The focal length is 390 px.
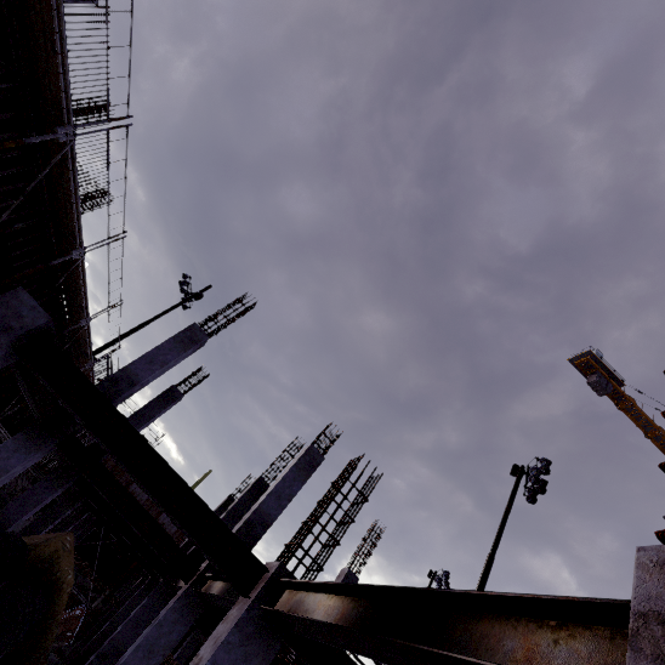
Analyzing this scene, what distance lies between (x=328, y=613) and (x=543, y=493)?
22.0 meters

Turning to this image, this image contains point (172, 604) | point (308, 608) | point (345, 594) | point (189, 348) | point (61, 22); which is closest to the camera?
point (345, 594)

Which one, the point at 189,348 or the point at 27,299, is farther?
the point at 189,348

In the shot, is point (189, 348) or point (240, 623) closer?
point (240, 623)

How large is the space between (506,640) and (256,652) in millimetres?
3618

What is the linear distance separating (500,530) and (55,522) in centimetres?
1969

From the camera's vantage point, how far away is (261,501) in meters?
9.96

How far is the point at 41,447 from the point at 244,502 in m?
7.76

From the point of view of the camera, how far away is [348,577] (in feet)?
48.6

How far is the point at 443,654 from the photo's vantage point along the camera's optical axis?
81.8 inches

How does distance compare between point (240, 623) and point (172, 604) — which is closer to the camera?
point (240, 623)

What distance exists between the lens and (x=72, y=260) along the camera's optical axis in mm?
12389

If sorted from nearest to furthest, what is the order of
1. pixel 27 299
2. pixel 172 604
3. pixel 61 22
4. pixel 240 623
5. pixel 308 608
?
pixel 308 608, pixel 240 623, pixel 27 299, pixel 61 22, pixel 172 604

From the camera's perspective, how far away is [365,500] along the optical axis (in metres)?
5.97

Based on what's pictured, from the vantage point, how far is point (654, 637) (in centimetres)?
132

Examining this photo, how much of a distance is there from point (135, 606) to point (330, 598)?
16.4 metres

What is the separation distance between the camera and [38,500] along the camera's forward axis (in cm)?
1182

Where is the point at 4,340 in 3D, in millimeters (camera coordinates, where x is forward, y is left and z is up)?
(4782, 4065, -108)

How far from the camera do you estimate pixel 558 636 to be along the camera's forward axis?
1.85 m

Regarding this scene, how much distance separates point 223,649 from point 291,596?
0.89 metres

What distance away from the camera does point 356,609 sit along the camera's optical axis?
10.9 ft

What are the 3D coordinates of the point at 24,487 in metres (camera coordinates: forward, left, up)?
(26.04, 20.93, -10.58)

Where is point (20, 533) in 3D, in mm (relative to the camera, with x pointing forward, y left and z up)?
(14918, 12215, -7881)
